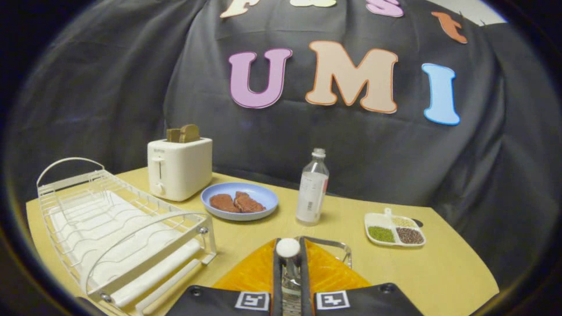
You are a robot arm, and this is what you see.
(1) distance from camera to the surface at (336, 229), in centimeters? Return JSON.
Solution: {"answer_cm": 41.3}
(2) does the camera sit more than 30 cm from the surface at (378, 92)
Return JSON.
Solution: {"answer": true}
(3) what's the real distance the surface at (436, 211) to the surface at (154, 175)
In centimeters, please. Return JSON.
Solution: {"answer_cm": 102.4}
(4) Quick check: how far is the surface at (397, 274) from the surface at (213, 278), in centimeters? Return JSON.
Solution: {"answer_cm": 32.6}
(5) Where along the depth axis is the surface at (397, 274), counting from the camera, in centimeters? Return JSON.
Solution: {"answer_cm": 23.9}
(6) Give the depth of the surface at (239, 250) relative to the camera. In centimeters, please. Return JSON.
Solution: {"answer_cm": 31.6}
